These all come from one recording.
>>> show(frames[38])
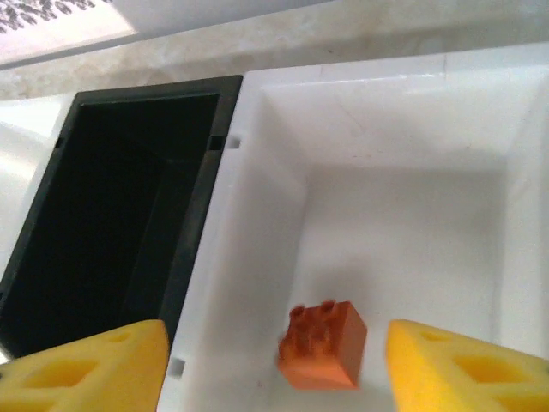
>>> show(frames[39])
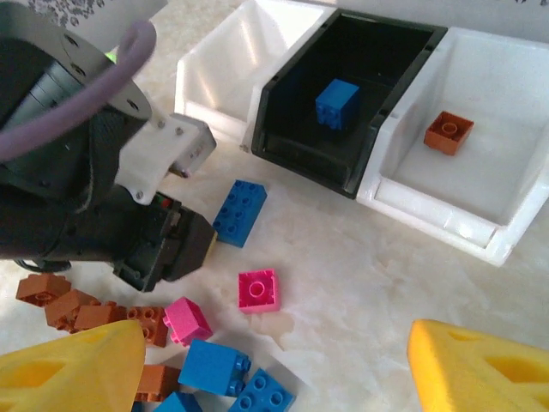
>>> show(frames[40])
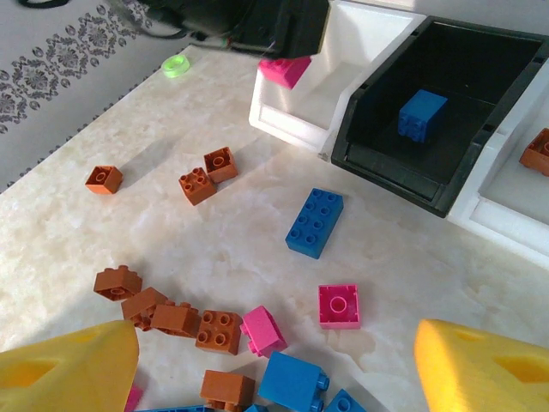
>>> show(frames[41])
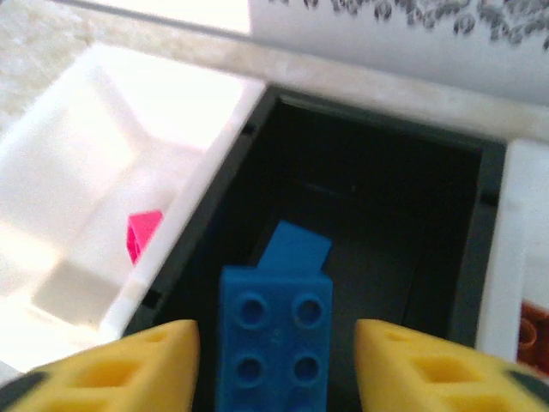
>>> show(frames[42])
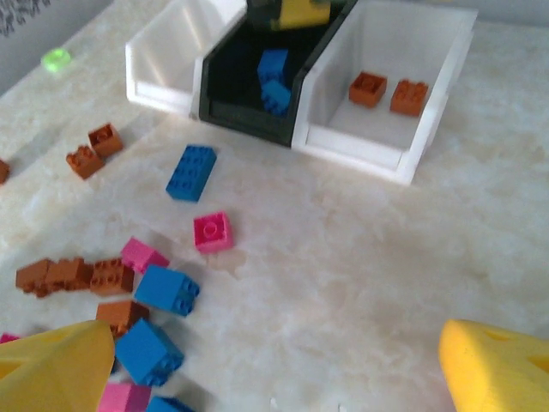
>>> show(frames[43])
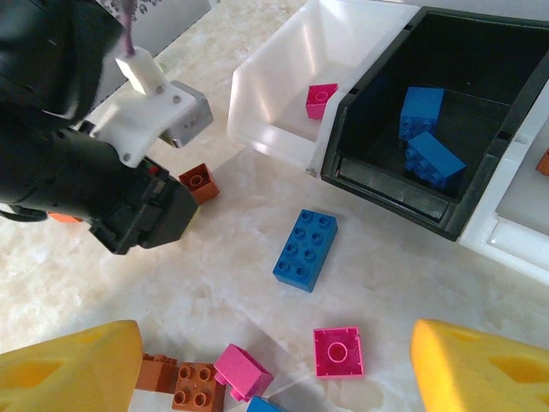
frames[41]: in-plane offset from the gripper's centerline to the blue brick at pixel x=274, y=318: 0.1 cm to the left, 1.6 cm up.
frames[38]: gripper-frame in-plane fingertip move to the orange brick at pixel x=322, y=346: 1.8 cm to the right, 3.4 cm down.
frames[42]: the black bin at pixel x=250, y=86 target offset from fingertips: 3.1 cm to the left, 2.6 cm up, 39.4 cm forward.
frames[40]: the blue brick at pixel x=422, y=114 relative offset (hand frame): 14.9 cm to the right, 1.2 cm up, 27.5 cm forward.
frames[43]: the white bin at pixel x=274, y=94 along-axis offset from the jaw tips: 32.8 cm.
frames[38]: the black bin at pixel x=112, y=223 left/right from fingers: 10.7 cm to the left.
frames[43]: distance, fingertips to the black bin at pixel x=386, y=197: 20.0 cm.
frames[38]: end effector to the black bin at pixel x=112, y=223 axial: 12.7 cm.
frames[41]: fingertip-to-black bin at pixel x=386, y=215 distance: 15.0 cm.
